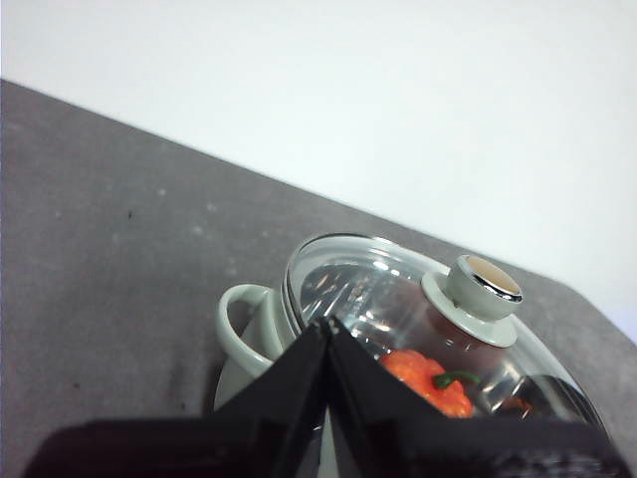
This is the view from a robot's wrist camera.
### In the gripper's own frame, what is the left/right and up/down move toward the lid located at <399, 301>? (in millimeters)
66 millimeters right, 123 millimeters down

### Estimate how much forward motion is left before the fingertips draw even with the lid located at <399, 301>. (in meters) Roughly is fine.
0.25 meters

